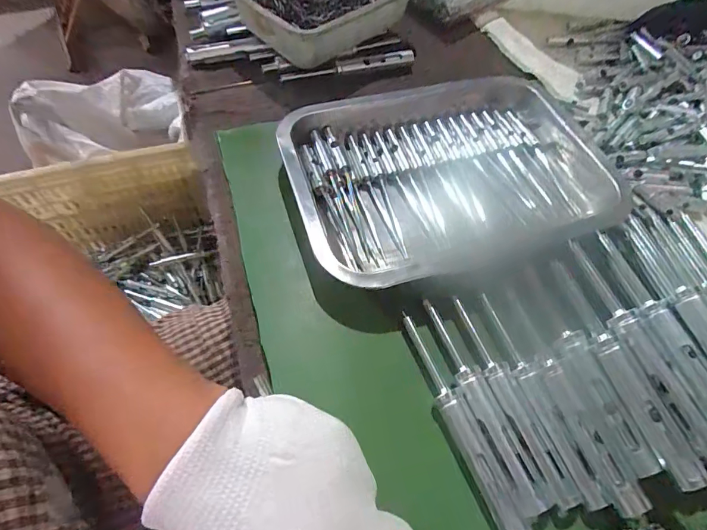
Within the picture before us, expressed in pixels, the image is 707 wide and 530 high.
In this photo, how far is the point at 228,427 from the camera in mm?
198

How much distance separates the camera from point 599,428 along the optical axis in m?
0.263

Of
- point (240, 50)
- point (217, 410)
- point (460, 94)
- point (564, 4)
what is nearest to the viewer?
point (217, 410)

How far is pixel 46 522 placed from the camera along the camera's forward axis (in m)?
0.206

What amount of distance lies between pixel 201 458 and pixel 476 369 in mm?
176

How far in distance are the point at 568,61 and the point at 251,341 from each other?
1.515 feet

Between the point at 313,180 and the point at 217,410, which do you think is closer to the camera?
the point at 217,410

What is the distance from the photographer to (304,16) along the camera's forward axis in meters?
0.472

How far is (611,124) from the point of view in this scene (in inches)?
16.82

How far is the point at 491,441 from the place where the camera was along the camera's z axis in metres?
0.270

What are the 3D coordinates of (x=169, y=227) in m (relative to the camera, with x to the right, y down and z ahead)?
(-0.398, -0.081, 0.944)

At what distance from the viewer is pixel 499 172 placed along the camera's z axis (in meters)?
0.399

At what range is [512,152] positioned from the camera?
1.329 ft

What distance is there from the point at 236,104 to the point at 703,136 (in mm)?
441

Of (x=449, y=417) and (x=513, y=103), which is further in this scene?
(x=513, y=103)

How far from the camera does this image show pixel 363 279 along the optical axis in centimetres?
29.1

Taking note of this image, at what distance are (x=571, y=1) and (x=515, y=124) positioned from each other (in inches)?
8.52

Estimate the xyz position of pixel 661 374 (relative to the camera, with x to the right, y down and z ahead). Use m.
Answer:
(0.186, 0.066, 0.263)

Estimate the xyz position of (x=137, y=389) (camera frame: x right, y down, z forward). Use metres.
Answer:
(-0.108, 0.062, 0.216)

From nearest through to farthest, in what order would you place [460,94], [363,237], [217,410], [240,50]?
[217,410]
[363,237]
[460,94]
[240,50]

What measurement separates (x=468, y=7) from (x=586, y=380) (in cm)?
46.4

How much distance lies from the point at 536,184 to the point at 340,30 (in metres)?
0.238

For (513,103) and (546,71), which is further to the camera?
(546,71)
